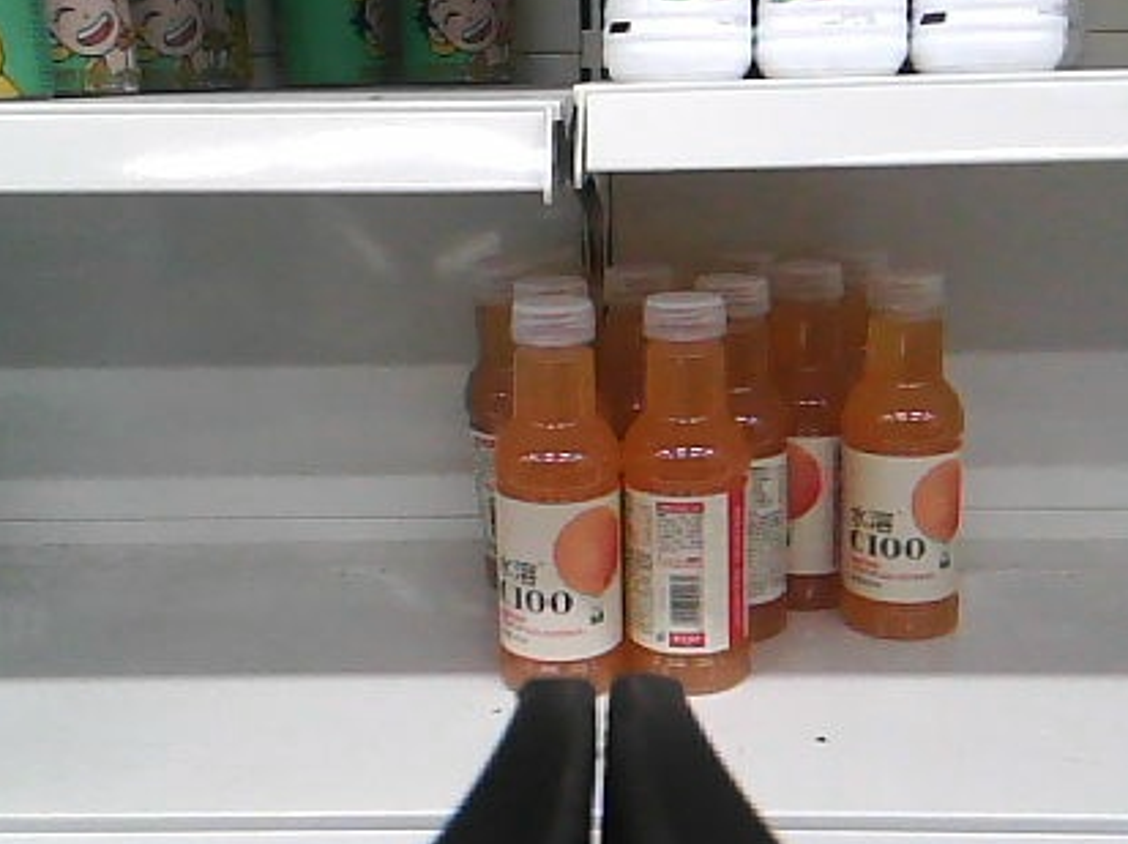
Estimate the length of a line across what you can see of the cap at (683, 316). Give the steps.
Real span ≈ 3.8 cm
Opposite edges: (645, 316), (725, 316)
Apparent span = 725 − 645 = 80 px
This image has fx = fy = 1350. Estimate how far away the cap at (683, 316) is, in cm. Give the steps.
Depth = focal length × real span ÷ apparent span = 1350 × 3.8 ÷ 80 = 64.1 cm
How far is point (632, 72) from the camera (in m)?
0.56
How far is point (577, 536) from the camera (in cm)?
64.5
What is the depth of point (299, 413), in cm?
88.1
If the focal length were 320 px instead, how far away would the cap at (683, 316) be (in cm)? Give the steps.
Depth = focal length × real span ÷ apparent span = 320 × 3.8 ÷ 80 = 15.2 cm
